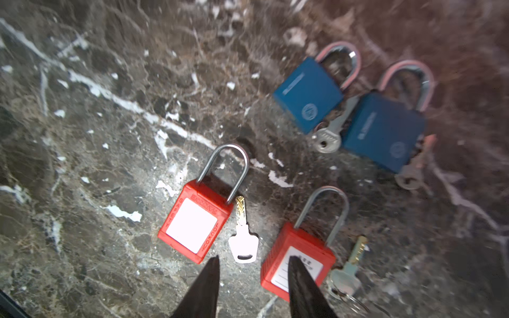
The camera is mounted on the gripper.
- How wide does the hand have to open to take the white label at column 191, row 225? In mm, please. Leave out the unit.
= 28
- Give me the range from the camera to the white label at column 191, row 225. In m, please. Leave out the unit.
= 0.131
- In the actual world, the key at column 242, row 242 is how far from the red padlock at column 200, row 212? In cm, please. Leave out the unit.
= 4.6
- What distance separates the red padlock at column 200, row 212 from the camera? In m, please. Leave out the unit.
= 0.130
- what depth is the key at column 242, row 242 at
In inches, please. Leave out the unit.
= 5.9
